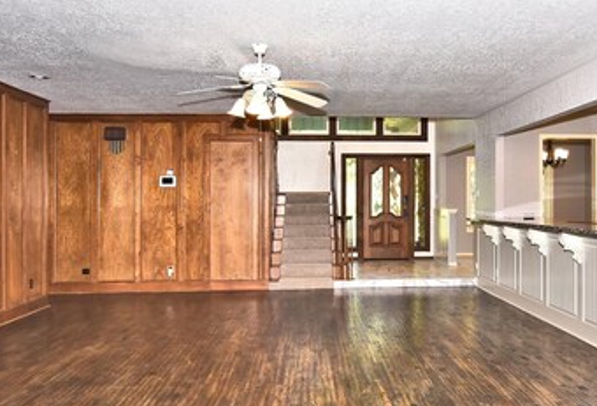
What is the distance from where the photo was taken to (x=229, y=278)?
903 cm

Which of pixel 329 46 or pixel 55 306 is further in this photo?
pixel 55 306

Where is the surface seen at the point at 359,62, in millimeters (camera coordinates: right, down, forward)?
(576, -1304, 5470)

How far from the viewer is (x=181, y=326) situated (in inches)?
255

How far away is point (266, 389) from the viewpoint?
4124mm

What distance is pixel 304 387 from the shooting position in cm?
413

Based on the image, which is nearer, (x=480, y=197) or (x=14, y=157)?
(x=14, y=157)

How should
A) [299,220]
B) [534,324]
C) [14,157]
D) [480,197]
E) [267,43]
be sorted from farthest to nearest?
[299,220] → [480,197] → [14,157] → [534,324] → [267,43]

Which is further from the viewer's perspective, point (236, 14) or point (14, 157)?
point (14, 157)

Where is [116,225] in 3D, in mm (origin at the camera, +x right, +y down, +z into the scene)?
(-2612, 339, 9053)

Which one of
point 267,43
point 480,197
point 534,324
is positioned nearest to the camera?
point 267,43

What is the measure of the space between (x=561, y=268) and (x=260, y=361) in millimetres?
3214

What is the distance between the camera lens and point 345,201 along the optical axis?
486 inches

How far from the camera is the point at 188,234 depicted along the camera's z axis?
9.05 metres

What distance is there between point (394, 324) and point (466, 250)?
6.46 meters

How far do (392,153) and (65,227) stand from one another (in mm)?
6562

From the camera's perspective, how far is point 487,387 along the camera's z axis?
155 inches

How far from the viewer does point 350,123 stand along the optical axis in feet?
41.7

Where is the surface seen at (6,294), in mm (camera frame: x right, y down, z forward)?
(-3184, 1014, 6977)

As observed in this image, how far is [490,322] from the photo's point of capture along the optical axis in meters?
6.12

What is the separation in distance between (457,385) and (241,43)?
10.3 ft

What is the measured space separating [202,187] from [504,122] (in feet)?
14.6

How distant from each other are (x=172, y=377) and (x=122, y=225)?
488 centimetres
